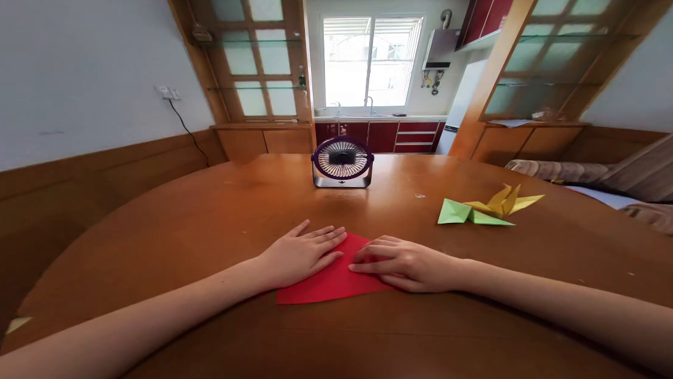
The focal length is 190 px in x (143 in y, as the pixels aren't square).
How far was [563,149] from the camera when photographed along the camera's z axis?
1.709 m

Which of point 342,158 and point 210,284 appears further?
point 342,158

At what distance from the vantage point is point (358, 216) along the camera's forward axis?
40.7 cm

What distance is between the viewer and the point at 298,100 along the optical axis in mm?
1742

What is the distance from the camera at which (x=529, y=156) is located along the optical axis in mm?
1733

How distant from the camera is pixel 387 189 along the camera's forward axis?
0.542 meters

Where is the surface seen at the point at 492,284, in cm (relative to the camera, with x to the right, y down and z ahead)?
(17.4, 14.1, 21.2)

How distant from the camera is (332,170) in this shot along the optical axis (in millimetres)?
527

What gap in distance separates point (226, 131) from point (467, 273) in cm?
204.7

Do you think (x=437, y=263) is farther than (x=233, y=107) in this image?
No

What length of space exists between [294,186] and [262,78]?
5.992 ft

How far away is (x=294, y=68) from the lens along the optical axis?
62.19 inches

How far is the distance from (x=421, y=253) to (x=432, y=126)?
338.2 centimetres

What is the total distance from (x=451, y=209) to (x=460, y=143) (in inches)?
70.26

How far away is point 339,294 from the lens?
0.230 m

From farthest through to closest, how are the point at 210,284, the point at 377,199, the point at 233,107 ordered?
the point at 233,107
the point at 377,199
the point at 210,284

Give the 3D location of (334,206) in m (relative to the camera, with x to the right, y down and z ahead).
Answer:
(-0.004, 0.054, 0.449)

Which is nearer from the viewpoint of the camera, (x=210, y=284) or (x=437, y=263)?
(x=210, y=284)

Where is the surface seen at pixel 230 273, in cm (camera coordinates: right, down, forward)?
(-12.2, 12.9, 21.7)

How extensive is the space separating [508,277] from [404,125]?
3449mm

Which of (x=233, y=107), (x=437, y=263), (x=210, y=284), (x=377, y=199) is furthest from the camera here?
(x=233, y=107)

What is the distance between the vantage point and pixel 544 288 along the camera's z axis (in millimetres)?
197

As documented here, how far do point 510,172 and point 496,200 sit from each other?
514 millimetres
